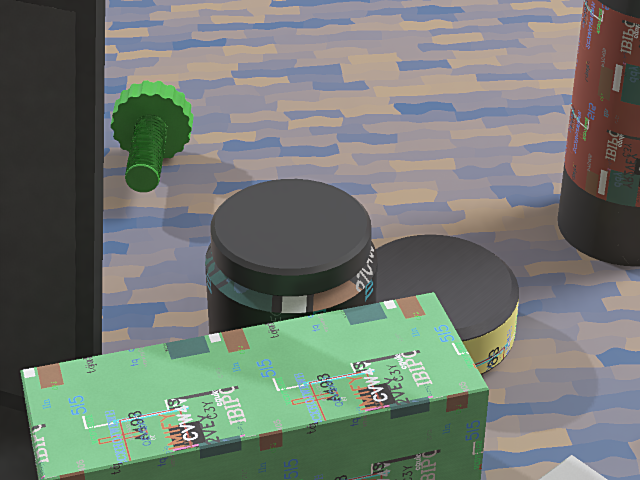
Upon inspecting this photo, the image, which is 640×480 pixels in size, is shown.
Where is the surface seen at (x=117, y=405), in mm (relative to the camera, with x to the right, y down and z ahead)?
(-78, 64, 569)

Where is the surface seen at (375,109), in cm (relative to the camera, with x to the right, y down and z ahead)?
(3.5, -8.3, 93.3)

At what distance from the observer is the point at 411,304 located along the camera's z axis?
24.34 inches

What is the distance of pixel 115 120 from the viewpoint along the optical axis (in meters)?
0.868

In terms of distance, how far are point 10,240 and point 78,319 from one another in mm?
46

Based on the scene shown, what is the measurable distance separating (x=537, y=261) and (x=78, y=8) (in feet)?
1.051

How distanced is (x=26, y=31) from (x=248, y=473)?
0.205 metres

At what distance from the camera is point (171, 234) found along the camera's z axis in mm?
827

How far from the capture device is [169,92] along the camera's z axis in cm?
86.4

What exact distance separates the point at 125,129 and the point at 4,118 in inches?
9.51

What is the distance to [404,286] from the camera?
0.734m

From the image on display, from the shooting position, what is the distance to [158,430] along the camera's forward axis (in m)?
0.558

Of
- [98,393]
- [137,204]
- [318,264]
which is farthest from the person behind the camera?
[137,204]

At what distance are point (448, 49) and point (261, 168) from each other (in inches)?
7.41

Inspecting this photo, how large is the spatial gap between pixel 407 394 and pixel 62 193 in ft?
0.583

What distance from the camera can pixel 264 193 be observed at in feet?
2.166

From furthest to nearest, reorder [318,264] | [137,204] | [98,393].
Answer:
[137,204] → [318,264] → [98,393]

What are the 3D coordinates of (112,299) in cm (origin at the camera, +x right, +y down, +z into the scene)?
(-11.0, 3.2, 78.1)

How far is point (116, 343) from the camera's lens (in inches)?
29.62

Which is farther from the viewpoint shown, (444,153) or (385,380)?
(444,153)

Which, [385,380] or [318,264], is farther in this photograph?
[318,264]

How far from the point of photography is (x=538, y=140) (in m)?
0.905
